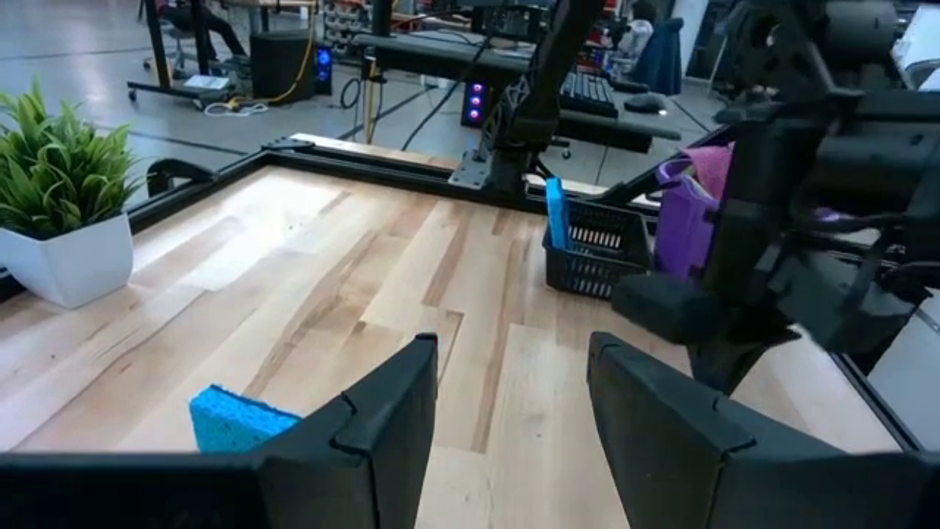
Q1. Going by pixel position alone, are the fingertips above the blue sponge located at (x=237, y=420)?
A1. yes

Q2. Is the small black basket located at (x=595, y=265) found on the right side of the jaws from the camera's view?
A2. yes

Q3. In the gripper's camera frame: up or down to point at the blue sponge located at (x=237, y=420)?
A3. down

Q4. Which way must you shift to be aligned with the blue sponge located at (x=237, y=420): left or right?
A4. left

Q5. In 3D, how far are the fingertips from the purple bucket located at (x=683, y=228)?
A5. 39.9 cm

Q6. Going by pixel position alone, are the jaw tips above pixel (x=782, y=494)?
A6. yes

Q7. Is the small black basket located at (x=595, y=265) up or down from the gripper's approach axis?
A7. down

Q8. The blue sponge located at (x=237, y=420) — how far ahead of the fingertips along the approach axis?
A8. 10.0 cm

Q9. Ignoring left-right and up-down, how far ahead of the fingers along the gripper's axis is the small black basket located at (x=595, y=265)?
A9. 35.8 cm

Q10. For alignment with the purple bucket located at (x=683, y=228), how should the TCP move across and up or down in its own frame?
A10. 18.9 cm right, 6.4 cm down

